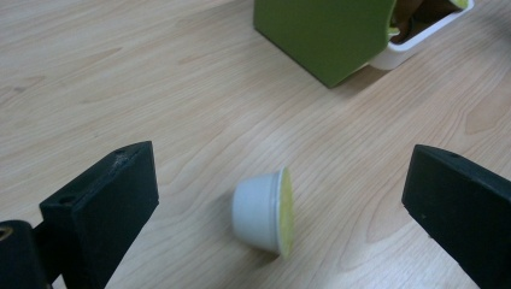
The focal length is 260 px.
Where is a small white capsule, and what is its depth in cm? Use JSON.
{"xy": [265, 212], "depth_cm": 13.6}
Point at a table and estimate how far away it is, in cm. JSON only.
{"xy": [121, 72], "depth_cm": 24.4}
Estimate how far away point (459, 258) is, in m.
0.069
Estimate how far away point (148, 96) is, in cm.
23.0
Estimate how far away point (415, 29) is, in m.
0.239
